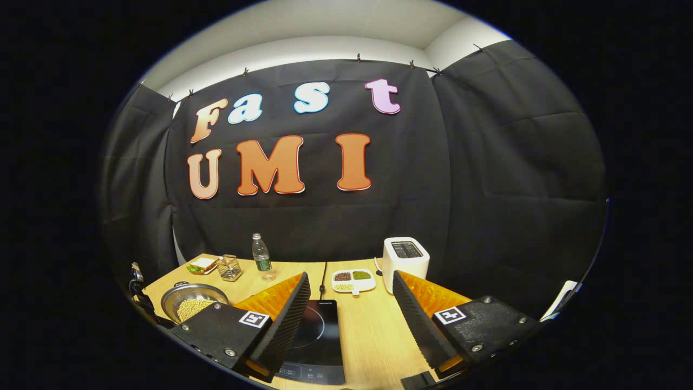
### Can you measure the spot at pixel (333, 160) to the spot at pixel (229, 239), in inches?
30.1 inches

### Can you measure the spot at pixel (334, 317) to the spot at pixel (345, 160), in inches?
29.1 inches

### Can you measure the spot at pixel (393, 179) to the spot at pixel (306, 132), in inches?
20.3 inches

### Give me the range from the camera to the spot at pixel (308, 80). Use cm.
78.8 centimeters

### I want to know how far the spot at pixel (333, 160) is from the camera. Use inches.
32.6 inches

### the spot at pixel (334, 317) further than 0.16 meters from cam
Yes

